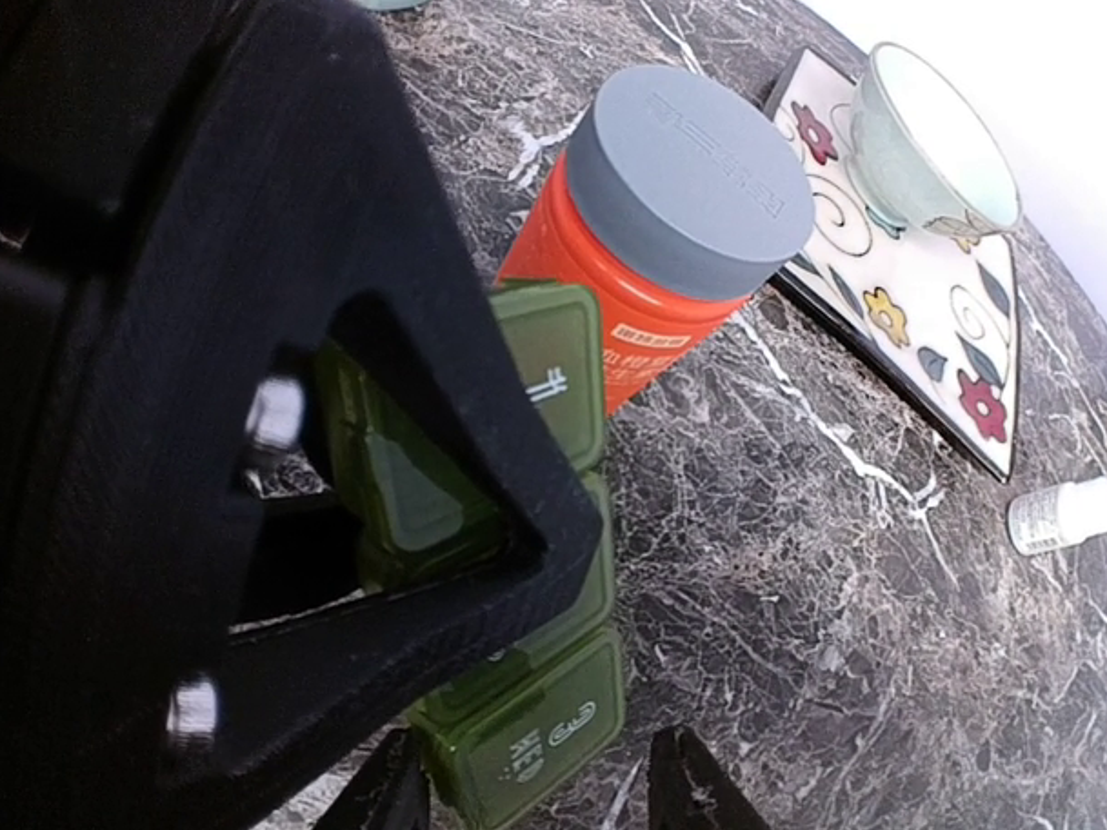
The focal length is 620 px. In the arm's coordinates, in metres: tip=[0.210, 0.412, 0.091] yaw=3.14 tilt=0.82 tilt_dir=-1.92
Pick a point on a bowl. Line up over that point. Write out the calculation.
Bowl: pixel (926, 162)
Going straight down, the gripper lands at: (541, 747)
Error right in the image ≈ 0.187 m
Error up in the image ≈ 0.202 m
Image right, in the arm's axes = (cos(yaw), sin(yaw)) = (cos(3.14), sin(3.14)) = (-1.000, 0.002)
Image up, in the arm's axes = (-sin(yaw), cos(yaw)) = (-0.002, -1.000)
Move = error right × image right + error up × image up = 0.187 × (-1.000, 0.002) + 0.202 × (-0.002, -1.000) = (-0.187, -0.202) m
Target = tip + move = (0.210, 0.412) + (-0.187, -0.202) = (0.023, 0.210) m
Distance to move = √((-0.187)² + (-0.202)²) = 0.275 m
Lined up to begin with (within 0.02 m)? 0.275 ≥ 0.02, so no
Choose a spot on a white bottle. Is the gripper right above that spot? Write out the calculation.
White bottle: pixel (1058, 516)
Going straight down, the gripper lands at: (541, 747)
Error right in the image ≈ 0.301 m
Error up in the image ≈ 0.051 m
Image right, in the arm's axes = (cos(yaw), sin(yaw)) = (cos(3.14), sin(3.14)) = (-1.000, 0.002)
Image up, in the arm's axes = (-sin(yaw), cos(yaw)) = (-0.002, -1.000)
Move = error right × image right + error up × image up = 0.301 × (-1.000, 0.002) + 0.051 × (-0.002, -1.000) = (-0.301, -0.050) m
Target = tip + move = (0.210, 0.412) + (-0.301, -0.050) = (-0.091, 0.362) m
Distance to move = √((-0.301)² + (-0.050)²) = 0.305 m
Lined up (within 0.02 m)? 0.305 ≥ 0.02, so no
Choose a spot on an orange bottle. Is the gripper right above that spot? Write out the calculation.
Orange bottle: pixel (675, 204)
Going straight down, the gripper lands at: (541, 747)
Error right in the image ≈ 0.016 m
Error up in the image ≈ 0.089 m
Image right, in the arm's axes = (cos(yaw), sin(yaw)) = (cos(3.14), sin(3.14)) = (-1.000, 0.002)
Image up, in the arm's axes = (-sin(yaw), cos(yaw)) = (-0.002, -1.000)
Move = error right × image right + error up × image up = 0.016 × (-1.000, 0.002) + 0.089 × (-0.002, -1.000) = (-0.016, -0.089) m
Target = tip + move = (0.210, 0.412) + (-0.016, -0.089) = (0.194, 0.323) m
Distance to move = √((-0.016)² + (-0.089)²) = 0.090 m
Lined up (within 0.02 m)? 0.090 ≥ 0.02, so no
